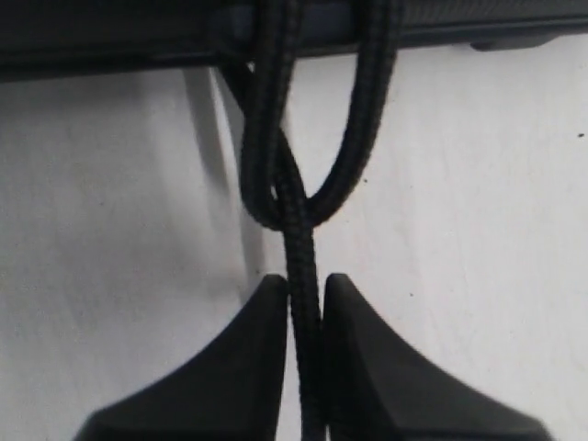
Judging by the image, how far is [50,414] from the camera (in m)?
0.186

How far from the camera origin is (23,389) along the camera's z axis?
0.600 feet

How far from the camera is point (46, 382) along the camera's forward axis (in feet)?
0.608
